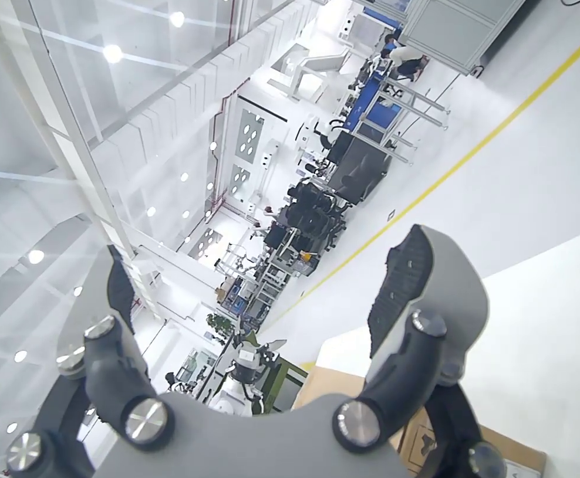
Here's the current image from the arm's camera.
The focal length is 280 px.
Query: Depth-wise, the spot at 207,195 or the spot at 455,438: which comes first? Answer in a sentence.
Result: Of the spot at 207,195 and the spot at 455,438, the lower depth value goes to the spot at 455,438.
Query: Depth-wise, the spot at 353,183 or the spot at 384,368: which comes first? Answer in a sentence.
Result: Of the spot at 353,183 and the spot at 384,368, the lower depth value goes to the spot at 384,368.
Query: Depth-wise, the spot at 478,63 or the spot at 172,353: which comes first? Answer in a sentence.
Result: Of the spot at 478,63 and the spot at 172,353, the lower depth value goes to the spot at 478,63.
Query: How far from the camera would you say the spot at 517,173 is, in meters? Answer in a sentence.
Result: The camera is separated from the spot at 517,173 by 1.66 meters.
